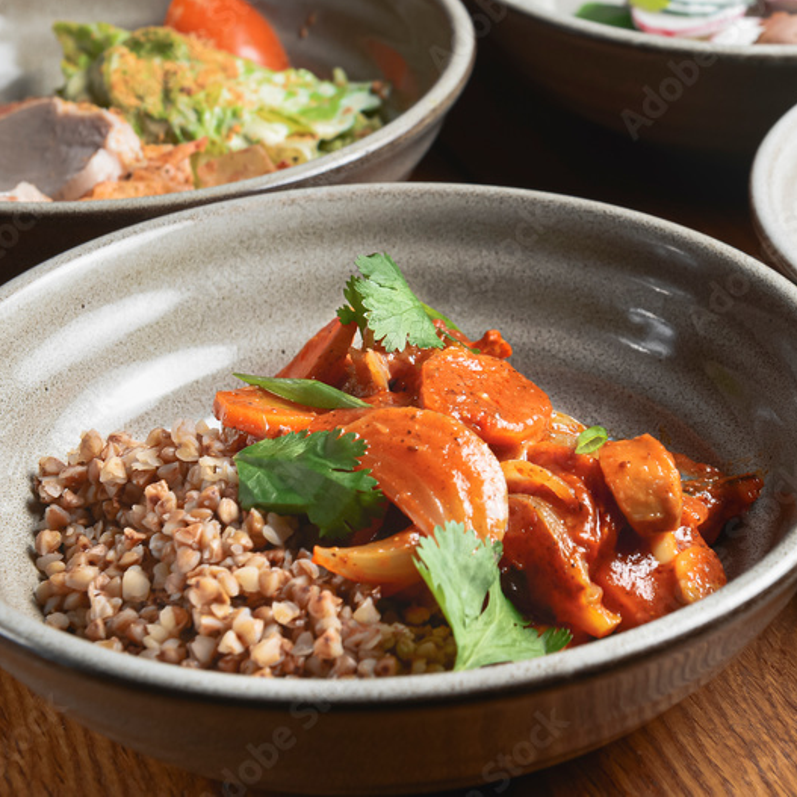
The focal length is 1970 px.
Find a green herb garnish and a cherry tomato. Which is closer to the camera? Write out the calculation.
Green herb garnish: at (478, 599), depth ~ 38.2 cm
Cherry tomato: at (226, 23), depth ~ 60.0 cm
Comparison: 38.2 < 60.0
Answer: green herb garnish
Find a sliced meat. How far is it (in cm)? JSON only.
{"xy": [32, 153], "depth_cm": 53.9}
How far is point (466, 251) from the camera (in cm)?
47.3
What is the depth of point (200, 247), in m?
0.460
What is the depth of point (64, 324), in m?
0.439
